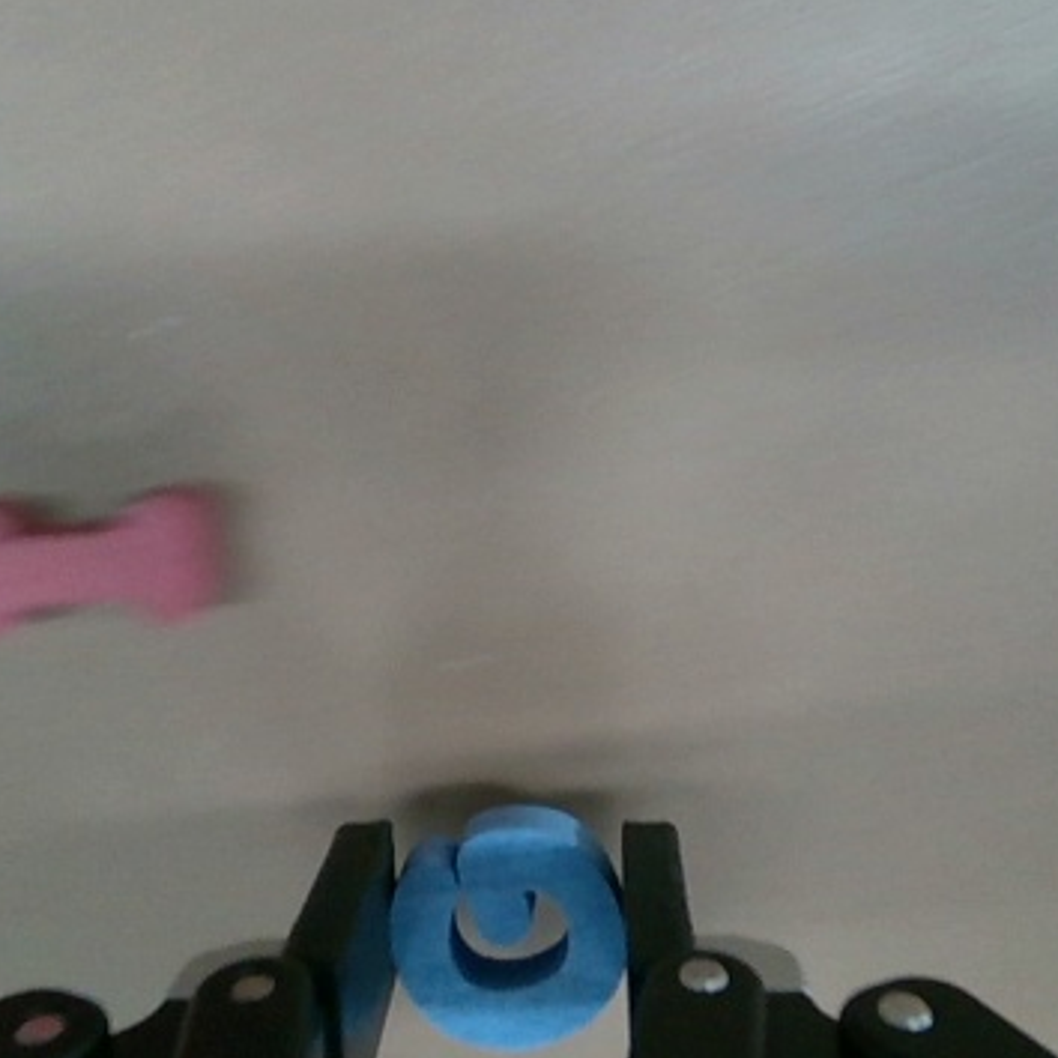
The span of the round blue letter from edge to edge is 31 mm.
